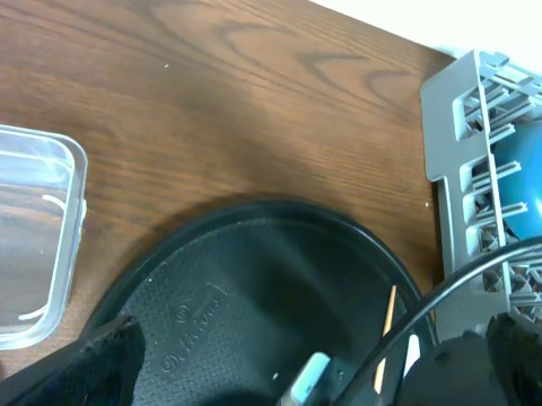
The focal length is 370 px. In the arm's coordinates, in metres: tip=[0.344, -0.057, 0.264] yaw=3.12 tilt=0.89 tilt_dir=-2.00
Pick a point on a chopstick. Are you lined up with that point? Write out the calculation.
Chopstick: pixel (391, 300)
Spot straight below the gripper: (180, 328)
Offset right in the image ~ 0.226 m
Offset up in the image ~ 0.035 m
Image right, in the arm's axes = (cos(yaw), sin(yaw)) = (cos(3.12), sin(3.12)) = (-1.000, 0.022)
Image up, in the arm's axes = (-sin(yaw), cos(yaw)) = (-0.022, -1.000)
Move = offset right * image right + offset up * image up = 0.226 * (-1.000, 0.022) + 0.035 * (-0.022, -1.000) = (-0.227, -0.030) m
New position = tip + move = (0.344, -0.057) + (-0.227, -0.030) = (0.117, -0.087) m
Length of the move = sqrt((-0.227)**2 + (-0.030)**2) = 0.229 m
Lined up (within 0.02 m)? 0.229 >= 0.02, so no
